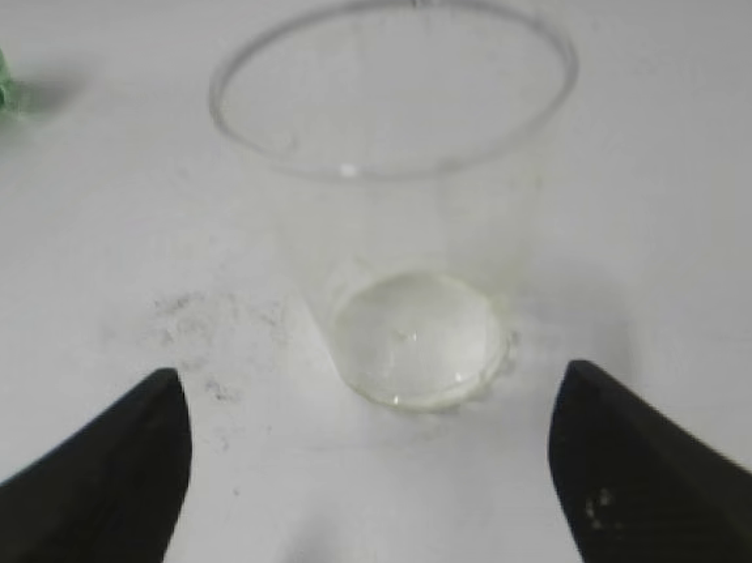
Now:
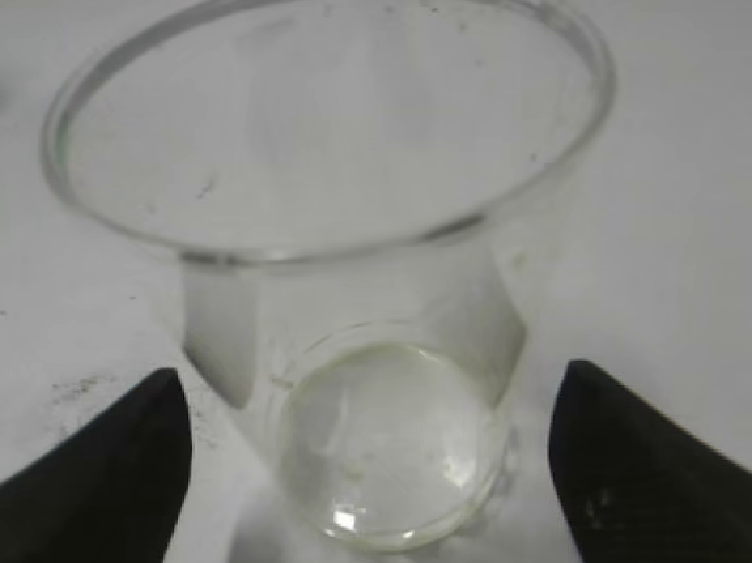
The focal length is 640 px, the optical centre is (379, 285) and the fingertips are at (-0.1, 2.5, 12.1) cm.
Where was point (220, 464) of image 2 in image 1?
[290, 354]
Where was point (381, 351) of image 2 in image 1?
[413, 277]
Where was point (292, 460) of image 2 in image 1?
[346, 349]
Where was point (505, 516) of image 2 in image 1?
[508, 389]
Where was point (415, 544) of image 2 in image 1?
[440, 405]
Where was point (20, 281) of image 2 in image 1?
[117, 225]
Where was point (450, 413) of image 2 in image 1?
[465, 316]
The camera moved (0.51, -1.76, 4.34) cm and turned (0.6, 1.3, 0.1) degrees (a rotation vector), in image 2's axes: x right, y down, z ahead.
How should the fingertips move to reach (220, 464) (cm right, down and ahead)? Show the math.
Match in image 1: (290, 354)
Lens distortion: small
Without the rotation = (290, 354) rotated by (-0.6, -1.3, -0.1) degrees = (275, 361)
Shift in y = 361 − 464 = -103 px
Pixels from centre = 361 − 285 = 76 px
Depth = (focal length × move down − pixels from centre × move ahead) / shift = (640 × (-1.76) − 76 × 4.34) / (-103) = (-1126.4 − 329.84) / (-103) = -1456.24 / (-103) = 14.1 cm
Right of the camera = (x − centre x) × depth / focal length = (220 − 379) × 14.1 / 640 = -3.5 cm
Down from the camera = (y − centre y) × depth / focal length = (464 − 285) × 14.1 / 640 = 3.9 cm
From the fingertips = (right, down, depth) − fingertips = (-3.5, 3.9, 14.1) − (-0.1, 2.5, 12.1) = (-3.4, 1.4, 2.0) cm
Would closing now pinch that exact spot? no
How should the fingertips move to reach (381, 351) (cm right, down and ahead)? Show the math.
Match in image 1: (413, 277)
Lens distortion: small
Without the rotation = (413, 277) rotated by (-0.6, -1.3, -0.1) degrees = (398, 284)
Shift in y = 284 − 351 = -67 px
Pixels from centre = 284 − 285 = -1 px
Depth = (focal length × move down − pixels from centre × move ahead) / shift = (640 × (-1.76) − (-1) × 4.34) / (-67) = (-1126.4 − (-4.34)) / (-67) = -1122.06 / (-67) = 16.7 cm
Right of the camera = (x − centre x) × depth / focal length = (381 − 379) × 16.7 / 640 = 0.1 cm
Down from the camera = (y − centre y) × depth / focal length = (351 − 285) × 16.7 / 640 = 1.7 cm
From the fingertips = (right, down, depth) − fingertips = (0.1, 1.7, 16.7) − (-0.1, 2.5, 12.1) = (0.2, -0.8, 4.6) cm
Would closing now pinch that exact spot? no
